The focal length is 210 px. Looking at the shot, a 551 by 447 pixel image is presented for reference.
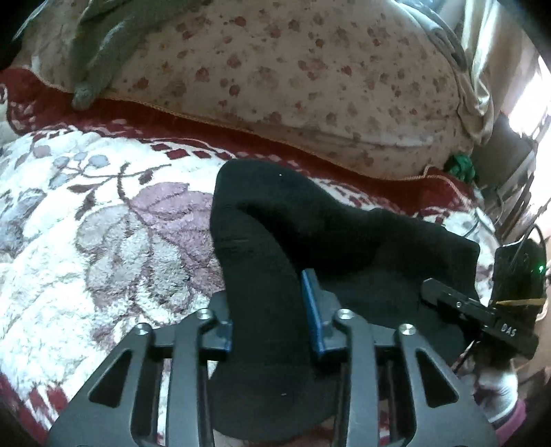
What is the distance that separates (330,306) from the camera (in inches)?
3.45

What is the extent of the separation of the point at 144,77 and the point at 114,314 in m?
0.382

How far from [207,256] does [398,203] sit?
0.461 meters

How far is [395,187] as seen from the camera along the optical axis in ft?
1.532

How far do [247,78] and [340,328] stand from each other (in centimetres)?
39.3

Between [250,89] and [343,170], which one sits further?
[343,170]

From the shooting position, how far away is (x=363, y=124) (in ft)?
1.314

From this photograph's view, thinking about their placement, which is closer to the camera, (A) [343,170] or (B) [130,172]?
(B) [130,172]

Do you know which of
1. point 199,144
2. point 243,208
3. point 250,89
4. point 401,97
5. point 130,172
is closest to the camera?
point 243,208

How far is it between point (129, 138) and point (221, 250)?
23.9cm

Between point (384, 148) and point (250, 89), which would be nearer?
point (250, 89)

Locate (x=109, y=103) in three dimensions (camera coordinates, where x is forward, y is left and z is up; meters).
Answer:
(0.247, 0.293, 0.219)

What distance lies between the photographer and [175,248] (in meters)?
0.148

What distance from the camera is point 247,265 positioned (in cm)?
10.2

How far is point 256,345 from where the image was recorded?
0.254ft

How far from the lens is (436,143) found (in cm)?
46.9

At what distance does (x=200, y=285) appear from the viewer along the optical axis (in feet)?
0.455

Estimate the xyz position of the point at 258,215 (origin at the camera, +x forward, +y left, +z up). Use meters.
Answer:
(0.125, 0.008, 0.006)

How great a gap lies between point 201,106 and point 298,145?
0.198 meters

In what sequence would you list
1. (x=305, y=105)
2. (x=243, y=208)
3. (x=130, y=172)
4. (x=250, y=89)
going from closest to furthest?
(x=243, y=208), (x=130, y=172), (x=250, y=89), (x=305, y=105)

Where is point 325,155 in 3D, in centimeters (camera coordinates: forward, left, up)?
(41.8, -11.1, 14.5)

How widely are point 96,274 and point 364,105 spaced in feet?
1.745

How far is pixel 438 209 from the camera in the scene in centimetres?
41.2
